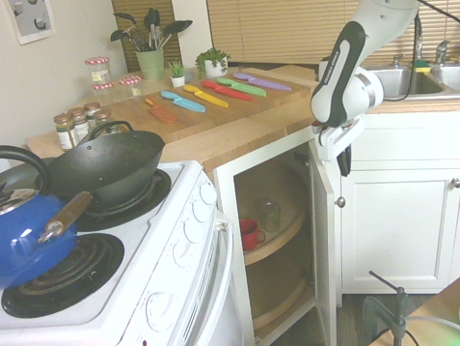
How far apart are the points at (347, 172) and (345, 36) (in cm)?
46.1
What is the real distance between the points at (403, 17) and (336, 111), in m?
0.234
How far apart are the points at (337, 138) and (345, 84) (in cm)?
24.5
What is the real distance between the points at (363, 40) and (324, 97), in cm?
15.9
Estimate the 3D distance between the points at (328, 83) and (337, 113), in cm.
6.8
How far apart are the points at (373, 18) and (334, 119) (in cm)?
23.1
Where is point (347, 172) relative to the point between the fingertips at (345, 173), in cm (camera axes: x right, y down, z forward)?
0.3, -0.5, -1.5
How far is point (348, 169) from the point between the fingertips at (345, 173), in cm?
1.9
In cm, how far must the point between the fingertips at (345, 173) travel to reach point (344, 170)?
2.1
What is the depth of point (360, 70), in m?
0.899
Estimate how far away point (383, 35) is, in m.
0.720
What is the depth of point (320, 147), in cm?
97.2
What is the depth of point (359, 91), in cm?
85.2
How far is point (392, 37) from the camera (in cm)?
73.3
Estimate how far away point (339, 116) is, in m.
0.829
